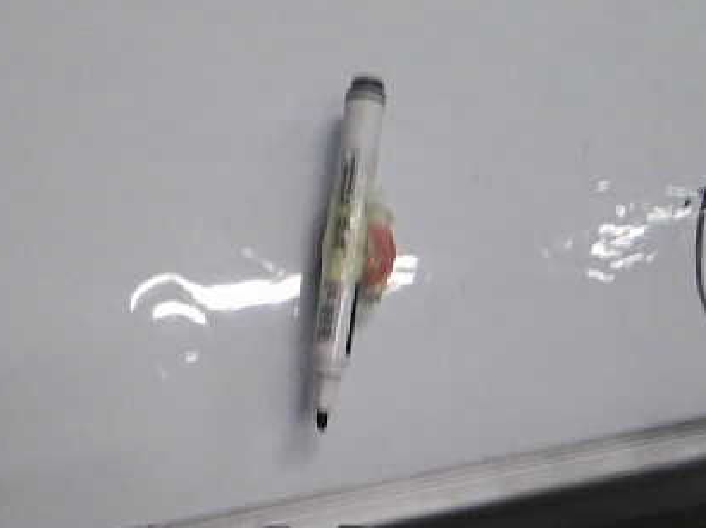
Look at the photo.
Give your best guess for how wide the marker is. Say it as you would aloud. Sixteen millimetres.
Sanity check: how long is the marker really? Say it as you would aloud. One hundred thirty-five millimetres.
